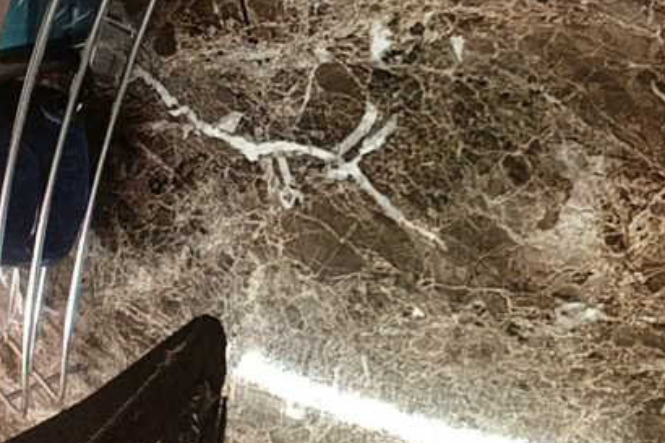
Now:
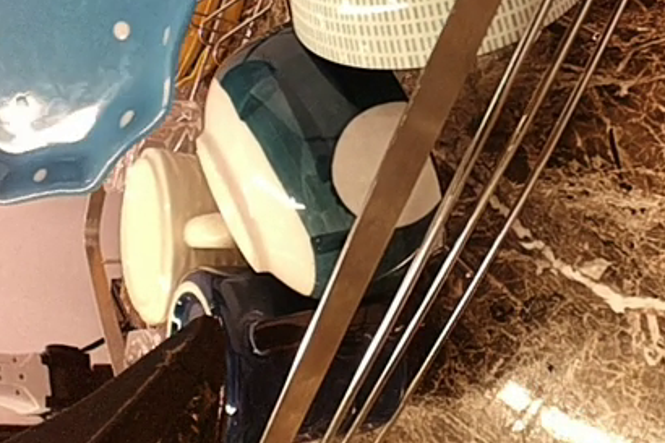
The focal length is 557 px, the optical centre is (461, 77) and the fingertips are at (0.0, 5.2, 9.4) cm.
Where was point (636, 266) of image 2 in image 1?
[264, 113]
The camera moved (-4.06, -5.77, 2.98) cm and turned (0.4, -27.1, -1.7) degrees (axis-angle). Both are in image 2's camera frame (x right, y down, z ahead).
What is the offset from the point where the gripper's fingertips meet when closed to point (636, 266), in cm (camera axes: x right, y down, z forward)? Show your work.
In image 1: (264, 113)
Lens distortion: too large to triangulate
Depth ~ 19.9 cm
Right of the camera ~ 6.7 cm
Down from the camera ~ 7.3 cm
From the fingertips = (right, down, depth) - fingertips = (6.7, 7.3, 19.9) - (0.0, 5.2, 9.4) = (6.7, 2.1, 10.5) cm
Between the fingers? no
